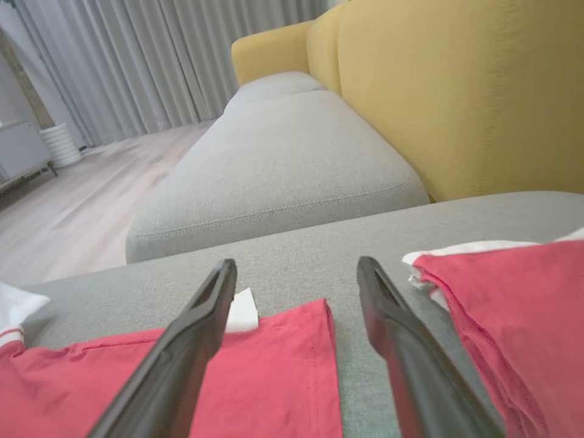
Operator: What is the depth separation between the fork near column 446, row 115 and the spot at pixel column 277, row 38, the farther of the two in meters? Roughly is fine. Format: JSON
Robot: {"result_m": null}
